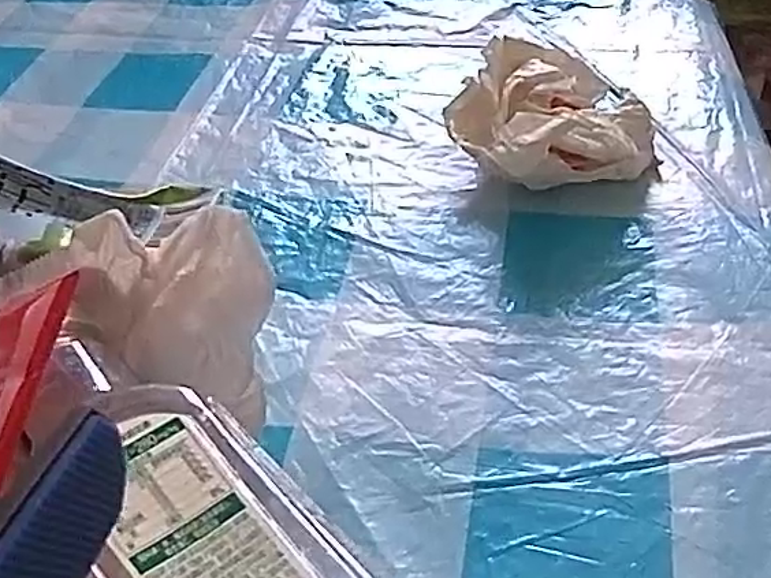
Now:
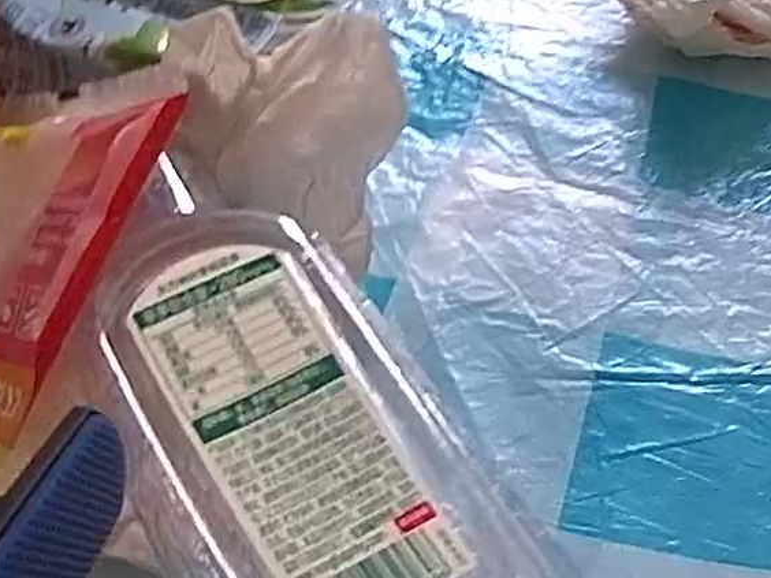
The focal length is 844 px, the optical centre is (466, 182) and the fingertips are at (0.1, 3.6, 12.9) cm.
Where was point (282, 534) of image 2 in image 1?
out of view
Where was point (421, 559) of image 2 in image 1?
out of view
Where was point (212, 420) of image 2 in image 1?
[145, 555]
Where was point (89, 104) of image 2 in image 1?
[3, 293]
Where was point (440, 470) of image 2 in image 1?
out of view
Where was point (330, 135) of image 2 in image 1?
[213, 314]
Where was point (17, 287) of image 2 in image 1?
out of view
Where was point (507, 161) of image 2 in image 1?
[379, 310]
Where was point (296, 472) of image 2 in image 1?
out of view
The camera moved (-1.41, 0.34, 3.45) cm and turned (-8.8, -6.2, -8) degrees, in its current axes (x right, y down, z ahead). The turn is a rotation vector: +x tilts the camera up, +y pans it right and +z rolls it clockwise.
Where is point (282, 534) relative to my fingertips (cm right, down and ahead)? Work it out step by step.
In image 1: out of view, so can't triangulate
Depth by eye ≈ 11.5 cm
Right of the camera ≈ -2.7 cm
Down from the camera ≈ 5.2 cm
Offset = (right, down, depth) - fingertips = (-2.7, 5.2, 11.5) - (0.1, 3.6, 12.9) = (-2.8, 1.6, -1.4) cm
Between the fingers? maybe
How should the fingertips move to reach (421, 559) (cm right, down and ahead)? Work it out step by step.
In image 1: out of view, so can't triangulate
Depth by eye ≈ 11.3 cm
Right of the camera ≈ -0.7 cm
Down from the camera ≈ 5.4 cm
Offset = (right, down, depth) - fingertips = (-0.7, 5.4, 11.3) - (0.1, 3.6, 12.9) = (-0.8, 1.8, -1.6) cm
Between the fingers? maybe
